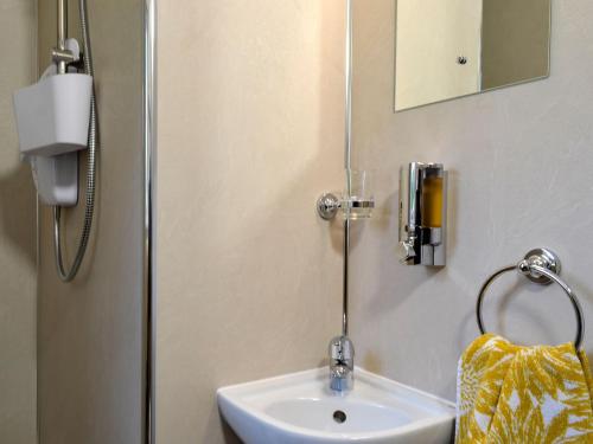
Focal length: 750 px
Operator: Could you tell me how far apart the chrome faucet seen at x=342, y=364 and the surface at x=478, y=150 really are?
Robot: 50 cm
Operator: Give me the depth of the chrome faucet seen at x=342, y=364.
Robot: 153 cm
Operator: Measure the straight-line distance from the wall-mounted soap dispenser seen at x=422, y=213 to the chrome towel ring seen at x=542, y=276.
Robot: 26 cm
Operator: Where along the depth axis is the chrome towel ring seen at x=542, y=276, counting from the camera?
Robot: 128 cm
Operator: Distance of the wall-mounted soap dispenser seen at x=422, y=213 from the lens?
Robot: 143 cm
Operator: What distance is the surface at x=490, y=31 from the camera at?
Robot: 138 cm
